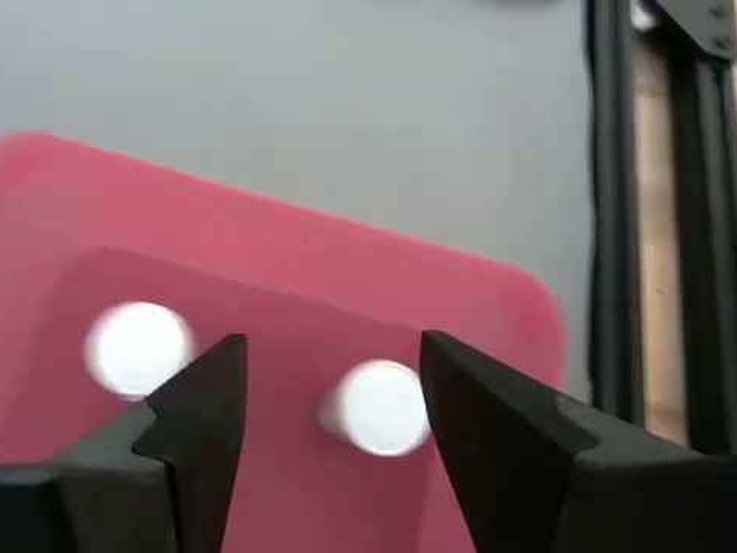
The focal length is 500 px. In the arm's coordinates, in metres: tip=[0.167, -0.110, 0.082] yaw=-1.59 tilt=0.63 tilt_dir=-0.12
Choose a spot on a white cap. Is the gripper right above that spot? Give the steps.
White cap: pixel (140, 338)
Where the gripper would land: (306, 380)
Gap right in the picture ≈ -0.051 m
Gap up in the picture ≈ 0.007 m
Picture right, in the arm's axes = (cos(yaw), sin(yaw)) = (cos(-1.59), sin(-1.59)) = (-0.019, -1.000)
Picture up, in the arm's axes = (-sin(yaw), cos(yaw)) = (1.000, -0.019)
Move = gap right × picture right + gap up × picture up = -0.051 × (-0.019, -1.000) + 0.007 × (1.000, -0.019) = (0.008, 0.051) m
New position = tip + move = (0.167, -0.110) + (0.008, 0.051) = (0.175, -0.059) m
Distance to move = √(0.008² + 0.051²) = 0.052 m
Lined up (within 0.02 m)? 0.052 ≥ 0.02, so no
